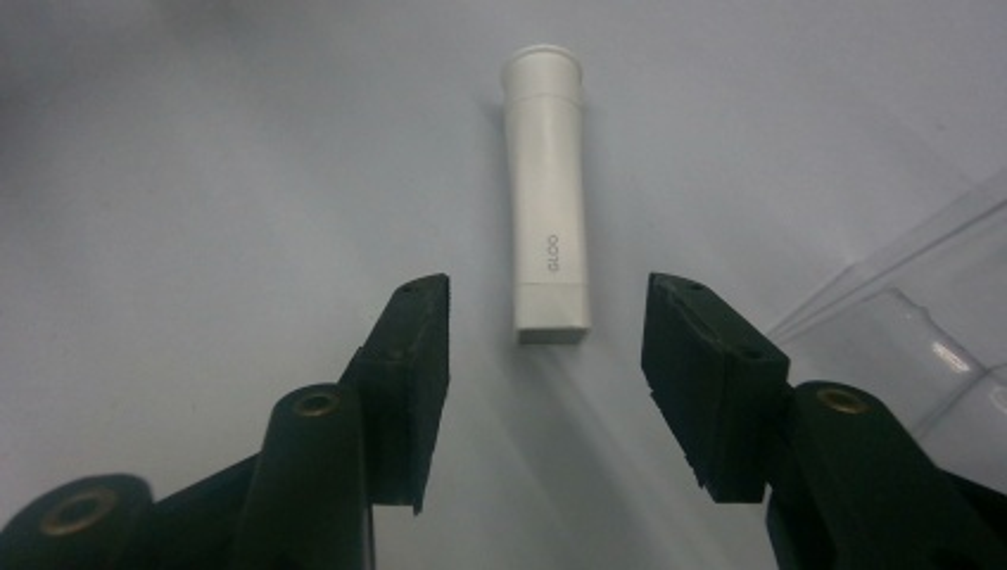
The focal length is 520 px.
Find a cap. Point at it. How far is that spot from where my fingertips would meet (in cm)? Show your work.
Where the fingertips would meet: pixel (543, 314), depth ≈ 11.2 cm
Cap: pixel (552, 307), depth ≈ 12.8 cm
Forward = object depth − fingertip depth = 12.8 − 11.2 = 1.6 cm
Right of the fingertips ≈ 0.3 cm
Down from the fingertips ≈ -0.1 cm
Total distance = √(forward² + right² + down²) = √(1.6² + 0.3² + (-0.1)²) = 1.6 cm
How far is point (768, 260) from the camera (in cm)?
15.5
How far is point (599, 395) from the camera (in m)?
0.14
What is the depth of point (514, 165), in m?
0.15
